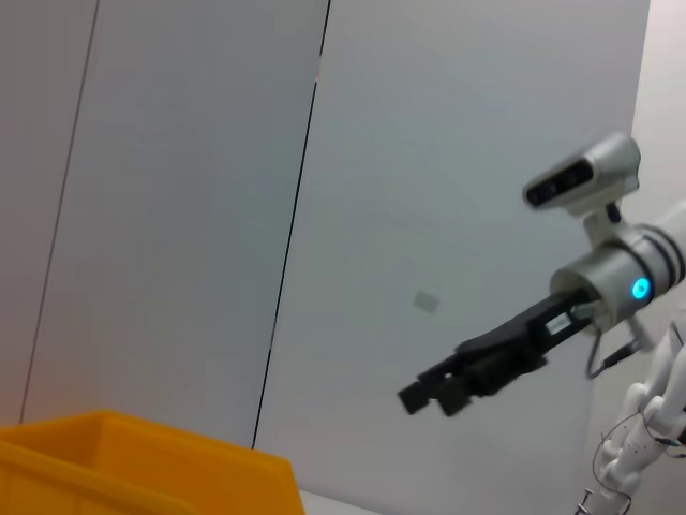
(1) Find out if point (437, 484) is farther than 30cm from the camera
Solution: yep
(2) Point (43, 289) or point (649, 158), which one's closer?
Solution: point (43, 289)
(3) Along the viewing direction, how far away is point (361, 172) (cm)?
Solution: 85.3
